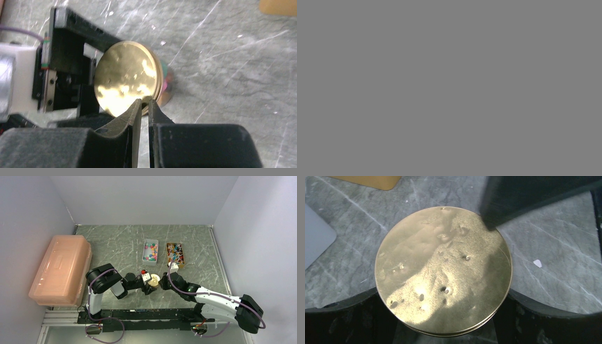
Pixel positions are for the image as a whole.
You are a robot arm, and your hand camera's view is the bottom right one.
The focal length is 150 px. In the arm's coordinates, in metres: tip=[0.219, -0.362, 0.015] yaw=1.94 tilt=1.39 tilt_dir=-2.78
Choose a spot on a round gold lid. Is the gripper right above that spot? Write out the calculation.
Round gold lid: pixel (443, 270)
Spot straight below the gripper: (447, 278)
Gap right in the picture ≈ -0.001 m
Gap up in the picture ≈ -0.020 m, after correcting for the viewing angle (in raw pixels, the point is above the landing spot)
Picture right, in the arm's axes = (cos(yaw), sin(yaw)) = (cos(1.94), sin(1.94)) = (-0.361, 0.933)
Picture up, in the arm's axes = (-sin(yaw), cos(yaw)) = (-0.933, -0.361)
Move = gap right * picture right + gap up * picture up = -0.001 * (-0.361, 0.933) + (-0.020) * (-0.933, -0.361) = (0.019, 0.006) m
Goal = tip + move = (0.219, -0.362) + (0.019, 0.006) = (0.238, -0.356) m
Length of the move = sqrt(0.019^2 + 0.006^2) = 0.01992 m
Lined up (within 0.02 m)? 0.01992 < 0.02, so yes
